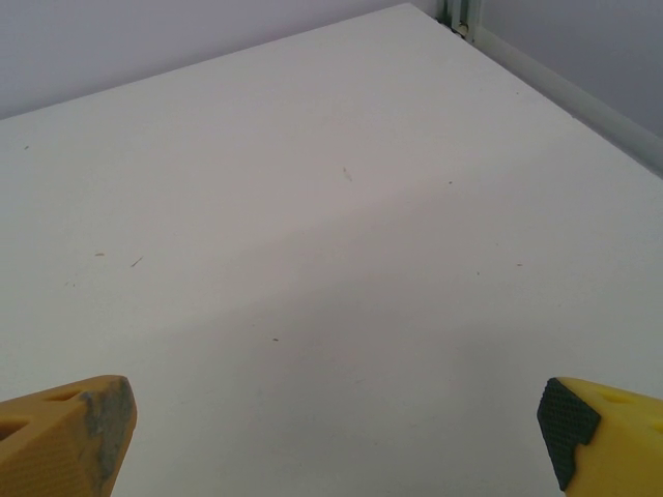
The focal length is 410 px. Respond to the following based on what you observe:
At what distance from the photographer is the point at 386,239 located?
0.710ft

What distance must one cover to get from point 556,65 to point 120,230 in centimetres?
36.2

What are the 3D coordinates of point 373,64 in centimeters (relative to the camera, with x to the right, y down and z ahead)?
(3.4, -15.7, 34.6)

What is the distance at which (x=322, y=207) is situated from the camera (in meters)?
0.239

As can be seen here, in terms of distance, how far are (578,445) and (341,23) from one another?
43.2 cm

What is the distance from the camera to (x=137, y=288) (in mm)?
219

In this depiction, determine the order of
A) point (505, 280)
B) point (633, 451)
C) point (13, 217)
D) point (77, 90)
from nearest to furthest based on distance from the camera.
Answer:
point (633, 451) < point (505, 280) < point (13, 217) < point (77, 90)

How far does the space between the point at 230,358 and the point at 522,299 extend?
135mm

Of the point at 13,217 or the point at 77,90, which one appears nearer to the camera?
the point at 13,217

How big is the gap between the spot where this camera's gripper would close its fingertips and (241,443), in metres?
0.086

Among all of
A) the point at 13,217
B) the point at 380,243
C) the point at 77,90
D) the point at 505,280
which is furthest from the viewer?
the point at 77,90

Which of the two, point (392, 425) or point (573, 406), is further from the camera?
point (392, 425)

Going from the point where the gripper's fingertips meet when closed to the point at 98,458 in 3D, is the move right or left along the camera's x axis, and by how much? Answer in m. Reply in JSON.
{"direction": "left", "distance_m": 0.050}

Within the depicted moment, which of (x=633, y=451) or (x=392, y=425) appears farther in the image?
(x=392, y=425)

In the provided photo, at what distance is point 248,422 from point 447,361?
3.36 inches

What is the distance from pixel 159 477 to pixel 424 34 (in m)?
0.387

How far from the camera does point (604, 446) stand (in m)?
0.073

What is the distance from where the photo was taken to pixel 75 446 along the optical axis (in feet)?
0.249

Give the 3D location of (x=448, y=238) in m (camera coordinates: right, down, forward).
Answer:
(0.059, -0.005, 0.211)

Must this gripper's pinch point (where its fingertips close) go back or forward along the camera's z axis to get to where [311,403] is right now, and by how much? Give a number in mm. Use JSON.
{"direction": "forward", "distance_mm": 71}

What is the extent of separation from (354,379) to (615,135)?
0.278 metres

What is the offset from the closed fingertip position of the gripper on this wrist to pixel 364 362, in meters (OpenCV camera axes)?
(0.012, 0.014, 0.080)

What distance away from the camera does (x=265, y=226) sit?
0.774ft

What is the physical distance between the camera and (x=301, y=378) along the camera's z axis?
0.173 m

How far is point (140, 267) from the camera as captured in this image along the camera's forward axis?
22.8 centimetres

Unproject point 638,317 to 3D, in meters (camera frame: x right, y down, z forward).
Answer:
(0.129, 0.029, 0.169)

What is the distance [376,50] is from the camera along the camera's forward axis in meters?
0.362
